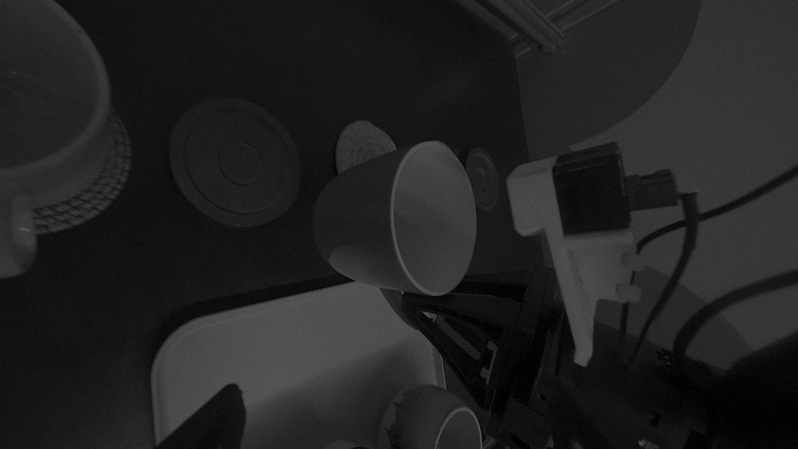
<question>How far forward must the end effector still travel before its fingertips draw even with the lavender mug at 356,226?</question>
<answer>Around 9.1 centimetres.</answer>
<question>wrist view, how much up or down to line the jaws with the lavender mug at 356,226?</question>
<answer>Up by 0.4 centimetres.</answer>
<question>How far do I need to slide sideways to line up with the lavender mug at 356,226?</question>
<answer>Left by 2.0 centimetres.</answer>
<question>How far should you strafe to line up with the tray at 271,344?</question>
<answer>Left by 10.9 centimetres.</answer>
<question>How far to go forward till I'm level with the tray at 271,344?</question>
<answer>Around 13.8 centimetres.</answer>
